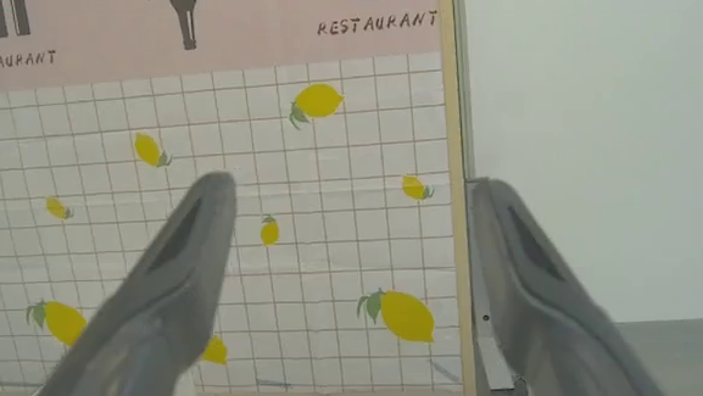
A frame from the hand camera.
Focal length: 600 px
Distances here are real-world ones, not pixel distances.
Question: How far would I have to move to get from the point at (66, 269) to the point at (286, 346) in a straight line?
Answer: 399mm

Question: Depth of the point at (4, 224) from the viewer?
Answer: 1011mm

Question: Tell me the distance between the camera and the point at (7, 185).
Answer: 988mm

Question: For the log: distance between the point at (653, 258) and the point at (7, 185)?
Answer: 1122mm

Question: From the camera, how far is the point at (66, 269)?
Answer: 1022mm

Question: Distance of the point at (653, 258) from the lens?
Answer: 1085mm

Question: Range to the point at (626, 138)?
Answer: 1028mm

